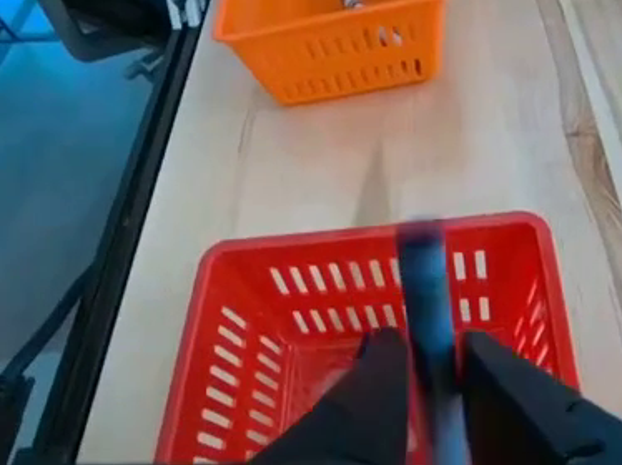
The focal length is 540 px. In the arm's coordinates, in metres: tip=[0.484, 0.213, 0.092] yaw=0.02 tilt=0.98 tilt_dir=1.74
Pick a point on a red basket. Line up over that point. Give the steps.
Red basket: pixel (248, 316)
Spot straight below the gripper: (441, 350)
Gap right in the image ≈ -0.075 m
Gap up in the image ≈ 0.047 m
Image right, in the arm's axes = (cos(yaw), sin(yaw)) = (cos(0.02), sin(0.02)) = (1.000, 0.020)
Image up, in the arm's axes = (-sin(yaw), cos(yaw)) = (-0.020, 1.000)
Move = gap right * image right + gap up * image up = -0.075 * (1.000, 0.020) + 0.047 * (-0.020, 1.000) = (-0.076, 0.045) m
Target = tip + move = (0.484, 0.213) + (-0.076, 0.045) = (0.408, 0.258) m
Distance to move = sqrt((-0.076)^2 + 0.045^2) = 0.088 m
Already lined up (within 0.02 m)? 0.088 >= 0.02, so no
